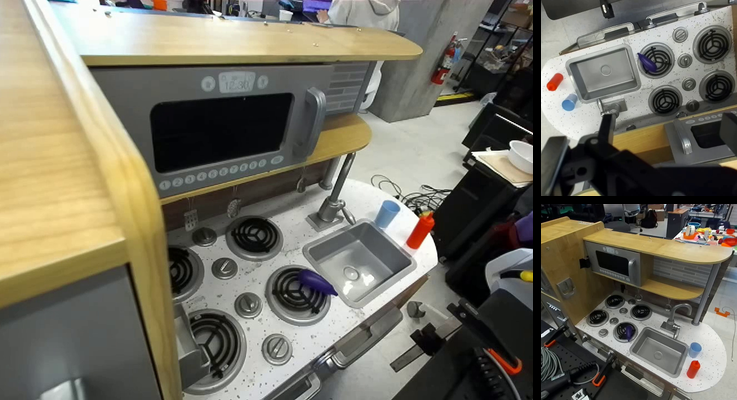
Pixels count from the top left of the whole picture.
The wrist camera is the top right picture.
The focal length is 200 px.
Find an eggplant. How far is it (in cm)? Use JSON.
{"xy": [647, 63], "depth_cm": 71.4}
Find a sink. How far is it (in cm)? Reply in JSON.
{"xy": [623, 76], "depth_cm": 80.4}
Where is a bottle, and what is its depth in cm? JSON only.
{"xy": [554, 81], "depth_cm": 67.8}
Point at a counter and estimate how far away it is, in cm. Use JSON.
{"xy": [573, 120], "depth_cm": 80.8}
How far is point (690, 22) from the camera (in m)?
0.68
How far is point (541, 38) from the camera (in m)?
1.23
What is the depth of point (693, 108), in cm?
80.4
